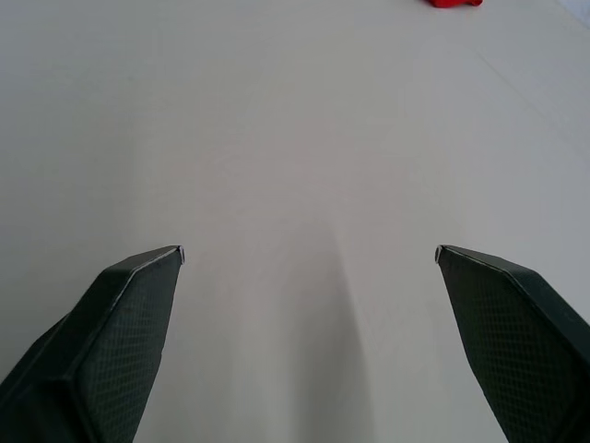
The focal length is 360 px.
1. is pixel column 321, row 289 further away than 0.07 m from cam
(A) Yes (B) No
(A) Yes
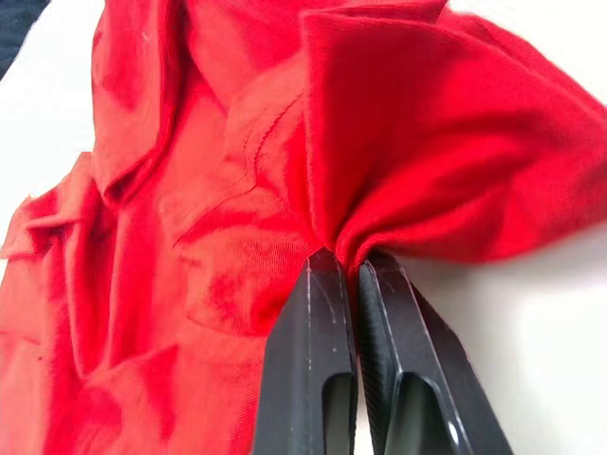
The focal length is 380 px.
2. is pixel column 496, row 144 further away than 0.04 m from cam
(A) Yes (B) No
(A) Yes
